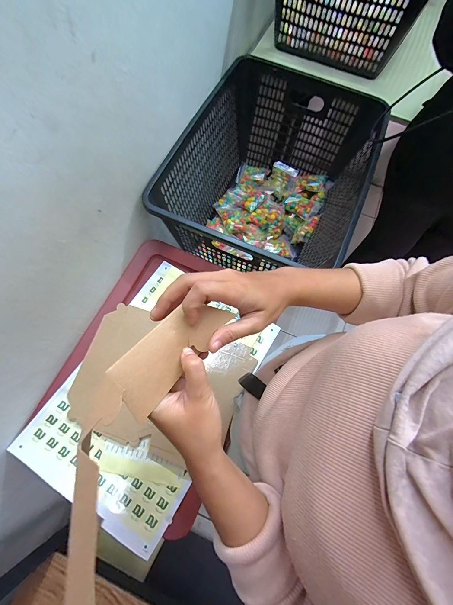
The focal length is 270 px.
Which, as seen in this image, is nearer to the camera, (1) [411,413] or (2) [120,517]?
(1) [411,413]

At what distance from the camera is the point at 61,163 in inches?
14.63

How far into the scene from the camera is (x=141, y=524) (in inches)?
18.93

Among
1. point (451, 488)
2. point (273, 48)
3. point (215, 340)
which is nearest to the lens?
point (451, 488)

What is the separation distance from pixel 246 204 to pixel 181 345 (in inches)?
29.83

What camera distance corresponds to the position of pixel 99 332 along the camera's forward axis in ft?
1.90

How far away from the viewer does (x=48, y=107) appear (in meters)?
0.32

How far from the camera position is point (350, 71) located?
781mm

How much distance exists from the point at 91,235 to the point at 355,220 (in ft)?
1.70

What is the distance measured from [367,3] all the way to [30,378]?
109.3cm

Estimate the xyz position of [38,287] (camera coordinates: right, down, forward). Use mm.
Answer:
(-288, -23, 416)

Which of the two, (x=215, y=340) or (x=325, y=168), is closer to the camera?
(x=215, y=340)

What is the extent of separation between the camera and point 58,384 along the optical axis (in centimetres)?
57.0

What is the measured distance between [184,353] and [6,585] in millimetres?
633

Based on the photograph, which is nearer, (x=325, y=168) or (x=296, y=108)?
(x=296, y=108)

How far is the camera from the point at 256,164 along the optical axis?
38.87 inches

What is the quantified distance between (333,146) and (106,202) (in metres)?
0.73

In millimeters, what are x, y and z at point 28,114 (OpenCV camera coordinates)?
(-223, -212, 305)

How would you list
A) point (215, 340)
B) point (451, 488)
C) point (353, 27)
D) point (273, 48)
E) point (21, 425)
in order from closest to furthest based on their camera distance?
point (451, 488) → point (215, 340) → point (21, 425) → point (353, 27) → point (273, 48)

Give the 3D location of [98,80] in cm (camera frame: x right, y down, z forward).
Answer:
(-17.5, -30.2, 37.0)

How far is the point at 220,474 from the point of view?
230 millimetres

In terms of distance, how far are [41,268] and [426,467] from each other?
0.49m

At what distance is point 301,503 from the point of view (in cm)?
20.6
